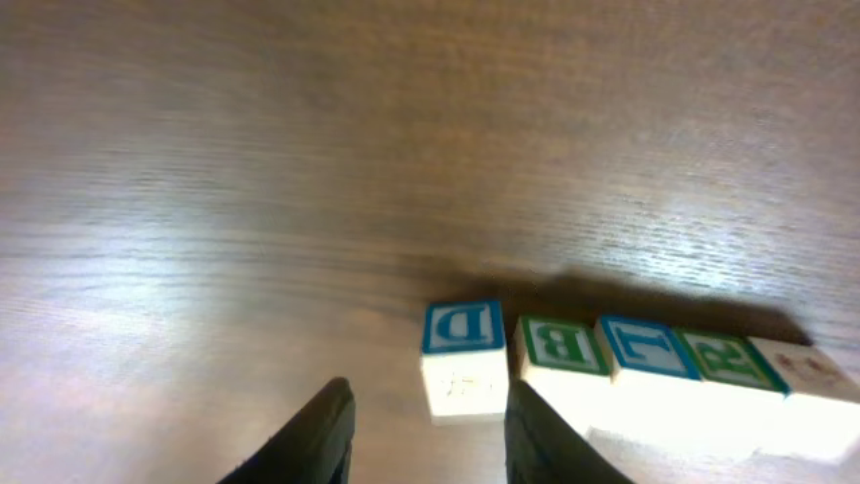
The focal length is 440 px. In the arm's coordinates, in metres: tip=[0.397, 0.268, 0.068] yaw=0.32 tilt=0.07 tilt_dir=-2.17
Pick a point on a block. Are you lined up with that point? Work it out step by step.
Block: at (464, 351)
Where the gripper would land: (439, 241)
Error right in the picture ≈ 0.010 m
Error up in the picture ≈ -0.027 m
Picture right, in the arm's axes = (cos(yaw), sin(yaw)) = (cos(0.32), sin(0.32)) = (0.949, 0.315)
Picture up, in the arm's axes = (-sin(yaw), cos(yaw)) = (-0.315, 0.949)
Move = error right * picture right + error up * picture up = 0.010 * (0.949, 0.315) + (-0.027) * (-0.315, 0.949) = (0.018, -0.022) m
New position = tip + move = (0.397, 0.268) + (0.018, -0.022) = (0.415, 0.246) m
Length of the move = sqrt(0.018^2 + (-0.022)^2) = 0.028 m
Lined up (within 0.02 m)? 0.028 >= 0.02, so no
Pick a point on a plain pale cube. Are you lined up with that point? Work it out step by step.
Plain pale cube: at (816, 429)
Where the gripper would land: (439, 241)
Error right in the picture ≈ 0.136 m
Error up in the picture ≈ -0.054 m
Picture right, in the arm's axes = (cos(yaw), sin(yaw)) = (cos(0.32), sin(0.32)) = (0.949, 0.315)
Picture up, in the arm's axes = (-sin(yaw), cos(yaw)) = (-0.315, 0.949)
Move = error right * picture right + error up * picture up = 0.136 * (0.949, 0.315) + (-0.054) * (-0.315, 0.949) = (0.146, -0.008) m
New position = tip + move = (0.397, 0.268) + (0.146, -0.008) = (0.543, 0.260) m
Length of the move = sqrt(0.146^2 + (-0.008)^2) = 0.146 m
Lined up (within 0.02 m)? 0.146 >= 0.02, so no
